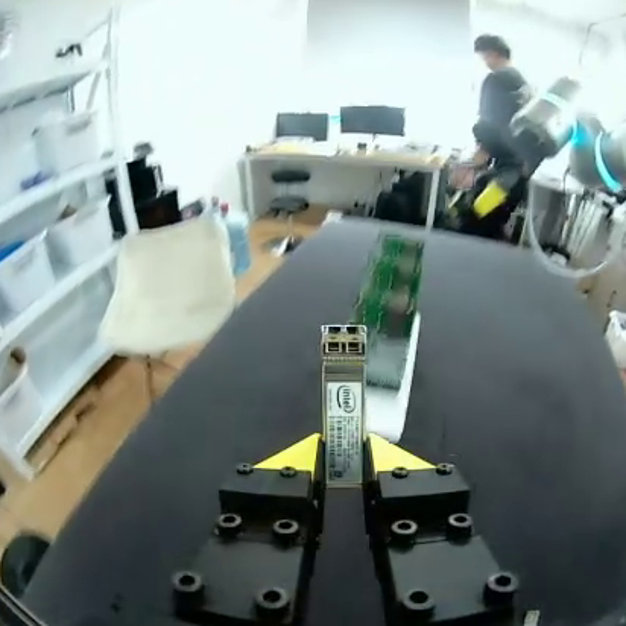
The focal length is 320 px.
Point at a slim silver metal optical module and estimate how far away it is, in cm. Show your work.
Pixel: (344, 341)
Endpoints: (322, 405), (363, 405)
Apparent span = 363 - 322 = 41 px
Real span ≈ 1.4 cm
Depth = focal length * real span / apparent span = 320 * 1.4 / 41 = 10.9 cm
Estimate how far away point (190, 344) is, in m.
1.082
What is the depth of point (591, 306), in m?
1.774
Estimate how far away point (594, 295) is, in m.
1.742
